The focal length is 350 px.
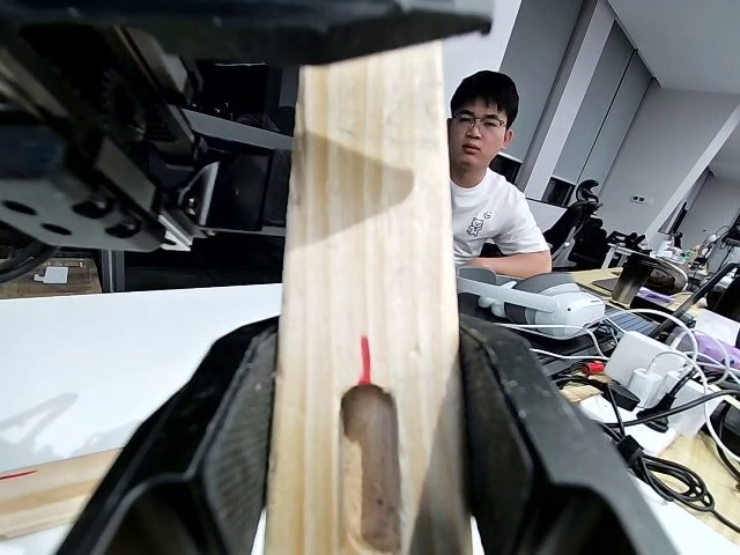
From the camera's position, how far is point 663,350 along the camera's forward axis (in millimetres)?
490

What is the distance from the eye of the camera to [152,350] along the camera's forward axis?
1.225 feet

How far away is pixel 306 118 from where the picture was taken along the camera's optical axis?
3.66 inches

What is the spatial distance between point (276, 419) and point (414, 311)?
38 millimetres

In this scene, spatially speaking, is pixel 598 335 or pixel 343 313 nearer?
pixel 343 313

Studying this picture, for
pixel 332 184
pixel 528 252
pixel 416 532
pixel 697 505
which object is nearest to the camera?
pixel 416 532

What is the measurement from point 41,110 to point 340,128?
0.202 feet

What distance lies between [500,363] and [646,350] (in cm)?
58.6

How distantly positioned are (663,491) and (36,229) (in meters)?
0.53

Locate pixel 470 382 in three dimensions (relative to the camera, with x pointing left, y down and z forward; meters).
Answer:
(-0.021, 0.017, 0.072)

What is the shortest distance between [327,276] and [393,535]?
0.06m

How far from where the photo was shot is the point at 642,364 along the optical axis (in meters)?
0.51

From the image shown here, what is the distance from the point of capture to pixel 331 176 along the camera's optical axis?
89 millimetres

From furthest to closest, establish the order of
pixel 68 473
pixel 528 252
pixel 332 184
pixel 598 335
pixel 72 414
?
1. pixel 528 252
2. pixel 598 335
3. pixel 72 414
4. pixel 68 473
5. pixel 332 184

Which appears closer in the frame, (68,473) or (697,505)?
(68,473)

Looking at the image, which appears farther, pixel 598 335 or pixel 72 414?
pixel 598 335

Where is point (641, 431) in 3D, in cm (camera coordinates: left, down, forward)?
(-33.4, 16.4, 43.0)

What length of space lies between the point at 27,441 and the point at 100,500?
0.992 feet

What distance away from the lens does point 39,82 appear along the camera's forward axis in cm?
6.2

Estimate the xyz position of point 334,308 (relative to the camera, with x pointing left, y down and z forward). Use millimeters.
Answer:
(8, 2, 80)

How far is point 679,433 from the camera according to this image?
1.481 feet

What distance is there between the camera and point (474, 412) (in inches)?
2.73

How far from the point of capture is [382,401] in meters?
0.08
